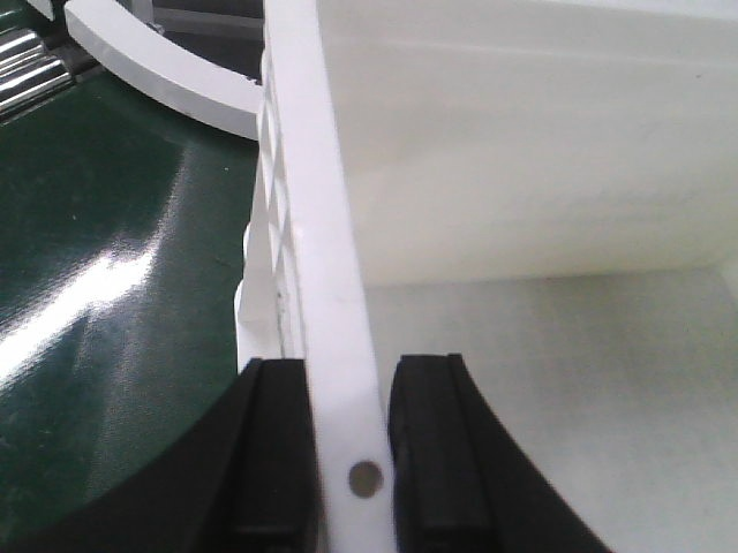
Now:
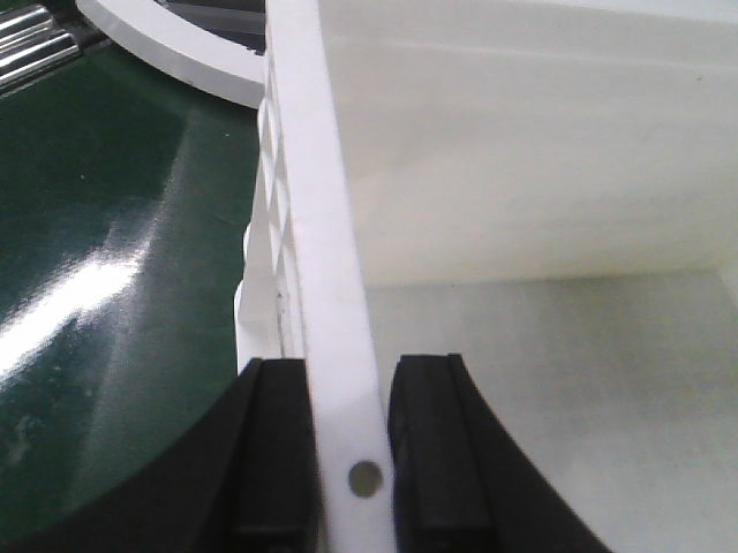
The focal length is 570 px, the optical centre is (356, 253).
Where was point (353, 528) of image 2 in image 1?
moved
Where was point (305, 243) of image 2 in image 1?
moved
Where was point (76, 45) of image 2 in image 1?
[68, 72]
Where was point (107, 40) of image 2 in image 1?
[99, 67]
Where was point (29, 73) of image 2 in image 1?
[18, 104]
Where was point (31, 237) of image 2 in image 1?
[20, 286]
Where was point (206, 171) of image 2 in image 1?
[205, 208]
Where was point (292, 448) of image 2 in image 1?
on the gripper
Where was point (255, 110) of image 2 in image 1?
[255, 140]
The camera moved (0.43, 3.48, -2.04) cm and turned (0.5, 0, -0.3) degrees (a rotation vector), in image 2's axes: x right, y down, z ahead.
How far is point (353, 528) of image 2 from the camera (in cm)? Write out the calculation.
Match in image 1: it moved, so can't triangulate
Estimated depth: about 8.7 cm
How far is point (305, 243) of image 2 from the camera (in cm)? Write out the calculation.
Match in image 1: it moved, so can't triangulate
Estimated depth: about 11.4 cm
